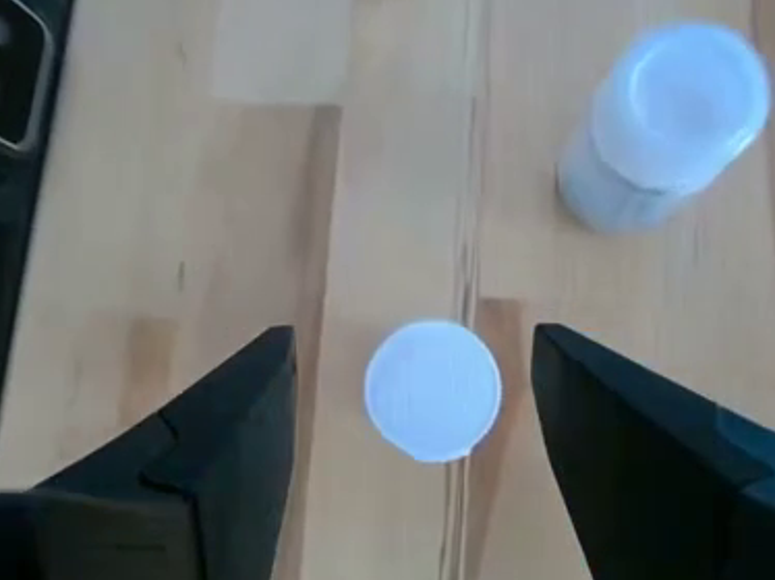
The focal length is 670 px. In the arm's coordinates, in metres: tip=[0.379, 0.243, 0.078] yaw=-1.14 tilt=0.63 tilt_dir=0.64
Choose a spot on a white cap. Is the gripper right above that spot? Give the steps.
White cap: at (434, 373)
Where the gripper would land: (434, 362)
Offset right in the image ≈ 0.000 m
Offset up in the image ≈ -0.002 m
Image right, in the arm's axes = (cos(yaw), sin(yaw)) = (cos(-1.14), sin(-1.14)) = (0.418, -0.909)
Image up, in the arm's axes = (-sin(yaw), cos(yaw)) = (0.909, 0.418)
Move = offset right * image right + offset up * image up = 0.000 * (0.418, -0.909) + (-0.002) * (0.909, 0.418) = (-0.002, -0.001) m
Goal = tip + move = (0.379, 0.243) + (-0.002, -0.001) = (0.377, 0.242) m
Distance to move = sqrt((-0.002)^2 + (-0.001)^2) = 0.002 m
Lined up (within 0.02 m)? 0.002 < 0.02, so yes
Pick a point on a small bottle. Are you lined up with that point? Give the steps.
Small bottle: at (682, 100)
Where the gripper would land: (434, 362)
Offset right in the image ≈ 0.052 m
Offset up in the image ≈ 0.053 m
Image right, in the arm's axes = (cos(yaw), sin(yaw)) = (cos(-1.14), sin(-1.14)) = (0.418, -0.909)
Image up, in the arm's axes = (-sin(yaw), cos(yaw)) = (0.909, 0.418)
Move = offset right * image right + offset up * image up = 0.052 * (0.418, -0.909) + 0.053 * (0.909, 0.418) = (0.070, -0.025) m
Goal = tip + move = (0.379, 0.243) + (0.070, -0.025) = (0.449, 0.218) m
Distance to move = sqrt(0.070^2 + (-0.025)^2) = 0.074 m
Lined up (within 0.02 m)? 0.074 >= 0.02, so no
